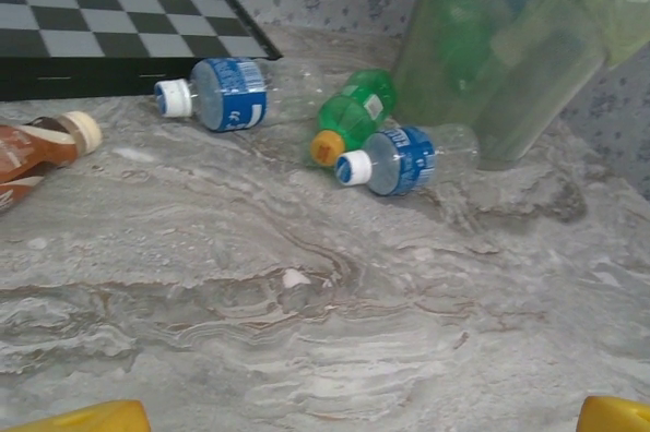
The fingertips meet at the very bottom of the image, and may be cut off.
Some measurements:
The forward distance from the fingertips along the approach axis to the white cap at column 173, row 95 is 32.2 centimeters.
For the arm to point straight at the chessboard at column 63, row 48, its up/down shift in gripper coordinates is 8.1 centimeters up.
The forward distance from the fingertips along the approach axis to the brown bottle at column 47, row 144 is 23.5 centimeters.
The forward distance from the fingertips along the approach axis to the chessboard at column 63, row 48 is 33.2 centimeters.
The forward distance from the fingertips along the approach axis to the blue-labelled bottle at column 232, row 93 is 33.7 centimeters.
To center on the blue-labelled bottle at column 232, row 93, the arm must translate left.
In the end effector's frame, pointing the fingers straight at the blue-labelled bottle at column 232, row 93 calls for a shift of 11.4 centimeters to the left and 4.4 centimeters up.
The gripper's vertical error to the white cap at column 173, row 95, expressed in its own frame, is 4.4 centimeters up.
